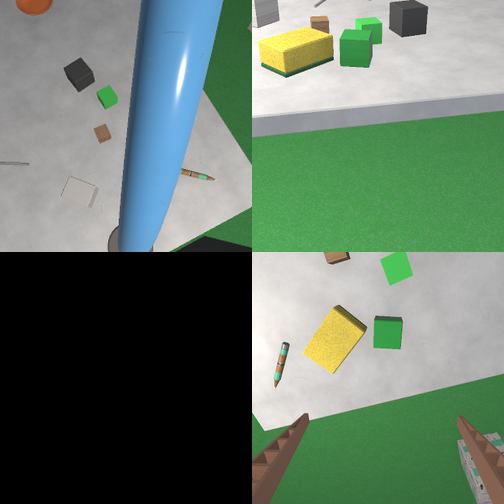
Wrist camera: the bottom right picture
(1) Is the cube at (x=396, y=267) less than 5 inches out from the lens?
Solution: No.
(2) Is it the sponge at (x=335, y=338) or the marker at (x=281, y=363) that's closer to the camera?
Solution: sponge
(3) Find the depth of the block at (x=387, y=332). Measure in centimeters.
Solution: 31.8
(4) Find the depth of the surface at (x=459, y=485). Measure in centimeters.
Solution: 168.5
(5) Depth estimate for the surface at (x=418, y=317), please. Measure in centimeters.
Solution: 34.8
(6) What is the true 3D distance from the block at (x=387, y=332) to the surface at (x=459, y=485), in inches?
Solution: 70.4
